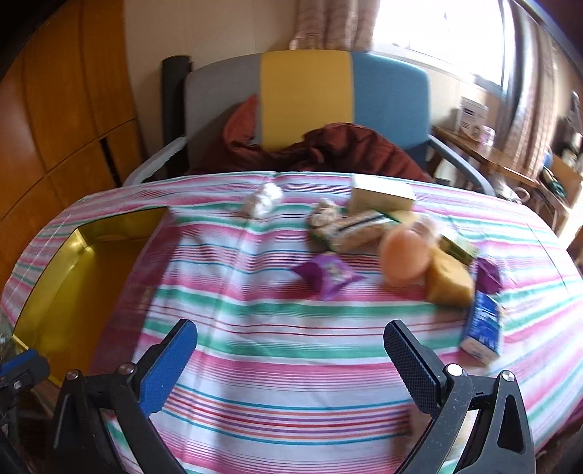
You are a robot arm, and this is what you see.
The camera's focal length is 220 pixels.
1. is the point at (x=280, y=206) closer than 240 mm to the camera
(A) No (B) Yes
A
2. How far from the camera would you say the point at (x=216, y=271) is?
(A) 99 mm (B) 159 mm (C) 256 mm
C
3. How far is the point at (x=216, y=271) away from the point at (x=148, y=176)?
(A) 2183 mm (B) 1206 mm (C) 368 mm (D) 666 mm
D
